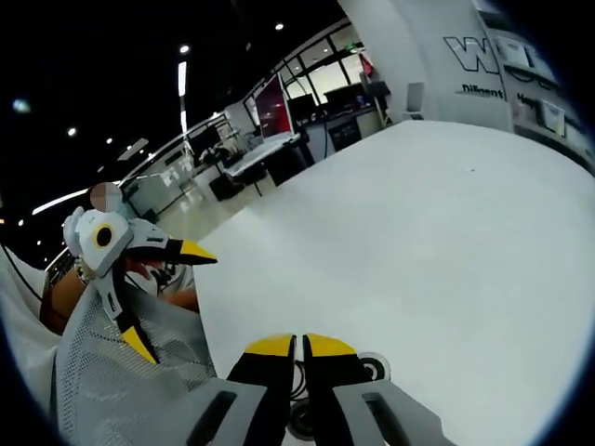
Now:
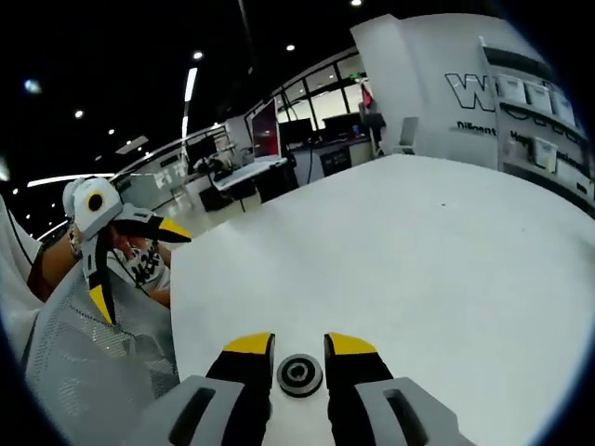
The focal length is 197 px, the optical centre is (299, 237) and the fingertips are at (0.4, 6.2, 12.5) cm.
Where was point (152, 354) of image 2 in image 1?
[185, 361]
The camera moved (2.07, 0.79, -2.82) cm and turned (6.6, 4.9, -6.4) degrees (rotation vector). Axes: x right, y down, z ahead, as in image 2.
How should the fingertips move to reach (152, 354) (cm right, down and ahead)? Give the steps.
Same point in image 1: (185, 361)
Lens distortion: too large to triangulate
Depth by eye ≈ 18.3 cm
Right of the camera ≈ -20.9 cm
Down from the camera ≈ 16.7 cm
Offset = (right, down, depth) - fingertips = (-20.9, 16.7, 18.3) - (0.4, 6.2, 12.5) = (-21.3, 10.5, 5.8) cm
If I closed now, would that point be between the fingertips? no
